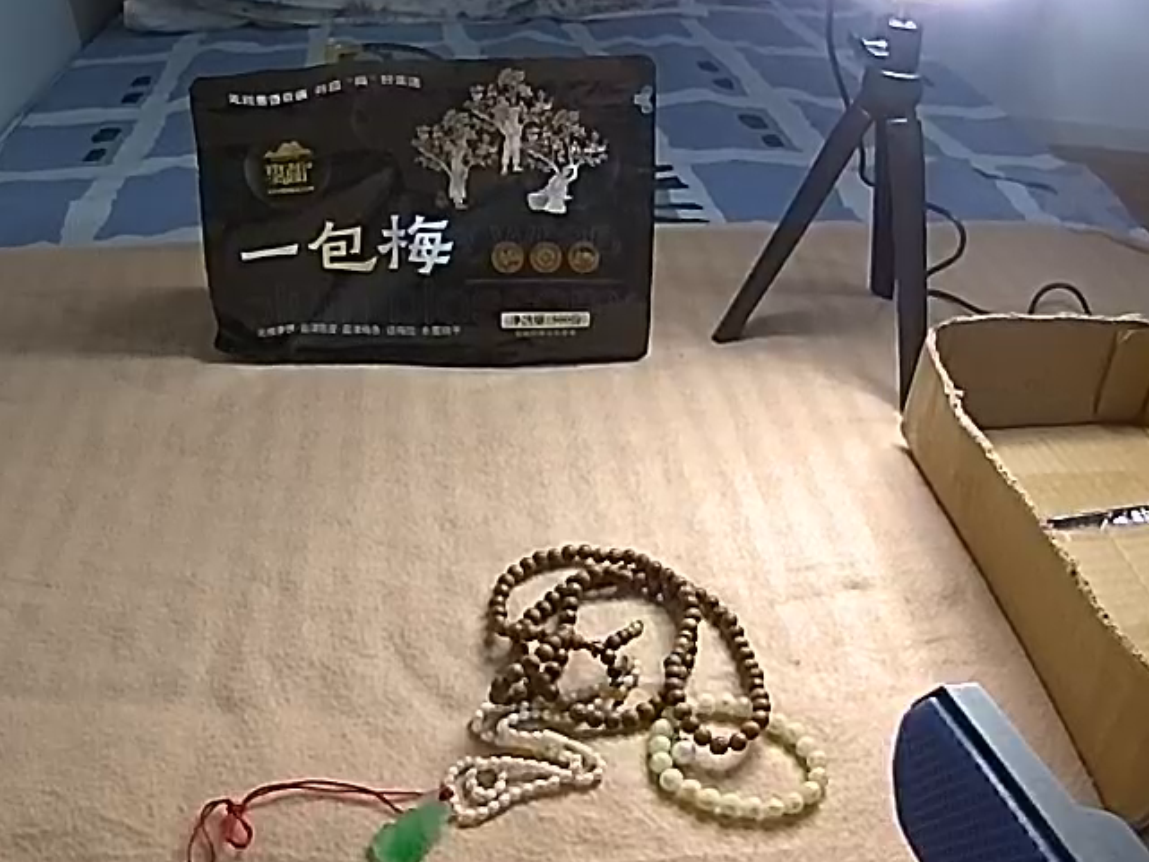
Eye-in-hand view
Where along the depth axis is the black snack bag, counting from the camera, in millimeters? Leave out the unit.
571

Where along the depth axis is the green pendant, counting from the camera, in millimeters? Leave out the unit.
341

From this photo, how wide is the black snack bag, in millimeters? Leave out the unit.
158

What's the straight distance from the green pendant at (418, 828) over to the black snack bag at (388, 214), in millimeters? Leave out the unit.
327

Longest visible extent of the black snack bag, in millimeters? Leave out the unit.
235

